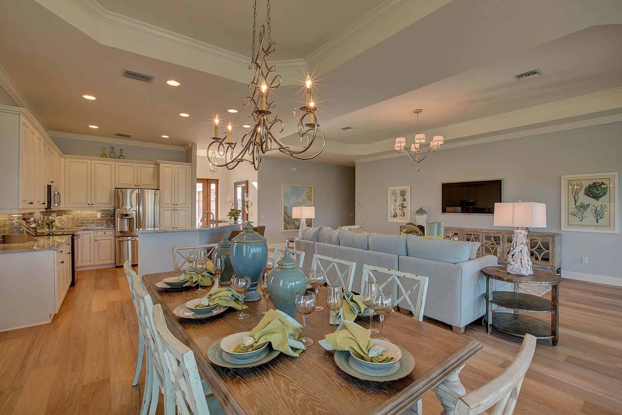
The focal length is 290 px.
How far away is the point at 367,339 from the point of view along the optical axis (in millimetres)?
1111

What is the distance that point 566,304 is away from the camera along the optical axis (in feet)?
12.3

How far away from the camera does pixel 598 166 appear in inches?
185

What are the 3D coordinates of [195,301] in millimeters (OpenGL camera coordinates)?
(-657, -535, -1641)

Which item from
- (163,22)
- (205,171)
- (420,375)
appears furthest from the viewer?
(205,171)

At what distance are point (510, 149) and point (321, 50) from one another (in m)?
4.79

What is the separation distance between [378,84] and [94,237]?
5850 mm

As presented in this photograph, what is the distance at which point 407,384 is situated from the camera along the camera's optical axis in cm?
96

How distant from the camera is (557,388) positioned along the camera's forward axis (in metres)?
2.07

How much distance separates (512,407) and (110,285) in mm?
5400

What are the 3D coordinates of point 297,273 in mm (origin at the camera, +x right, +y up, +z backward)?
(-69, -339, -1475)

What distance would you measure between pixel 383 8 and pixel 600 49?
275cm

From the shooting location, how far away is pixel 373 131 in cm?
663

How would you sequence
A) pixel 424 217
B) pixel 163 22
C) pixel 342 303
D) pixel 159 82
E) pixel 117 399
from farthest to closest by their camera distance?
pixel 424 217 → pixel 159 82 → pixel 163 22 → pixel 117 399 → pixel 342 303

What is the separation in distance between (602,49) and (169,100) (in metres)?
5.03

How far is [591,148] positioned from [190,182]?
7.54 m

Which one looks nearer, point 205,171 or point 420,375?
point 420,375

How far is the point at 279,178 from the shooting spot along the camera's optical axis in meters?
8.50

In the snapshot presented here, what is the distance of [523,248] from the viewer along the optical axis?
9.50 feet

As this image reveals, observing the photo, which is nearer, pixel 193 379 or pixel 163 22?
pixel 193 379

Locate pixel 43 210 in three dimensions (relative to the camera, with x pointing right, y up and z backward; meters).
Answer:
(-3.89, -0.04, -4.19)

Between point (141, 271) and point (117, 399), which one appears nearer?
point (117, 399)

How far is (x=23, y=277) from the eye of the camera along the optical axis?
9.90ft
